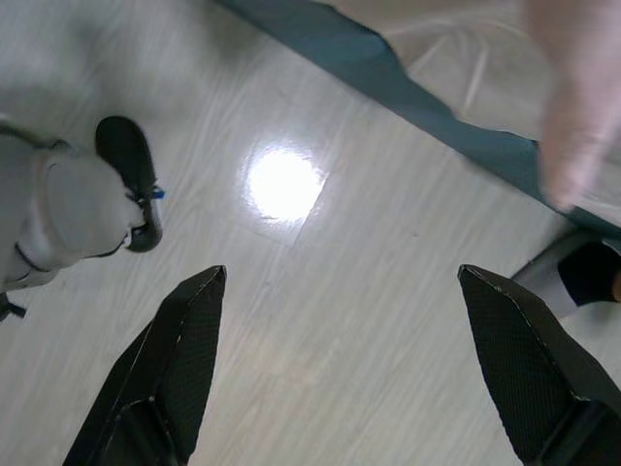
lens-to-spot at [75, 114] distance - 530 millimeters
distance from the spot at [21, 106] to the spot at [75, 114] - 64 millimeters
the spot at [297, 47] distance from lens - 511 millimeters
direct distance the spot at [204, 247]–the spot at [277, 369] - 246 millimeters
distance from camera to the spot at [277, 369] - 667 millimeters
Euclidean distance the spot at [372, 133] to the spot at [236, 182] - 224 millimeters
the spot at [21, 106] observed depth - 516 millimeters
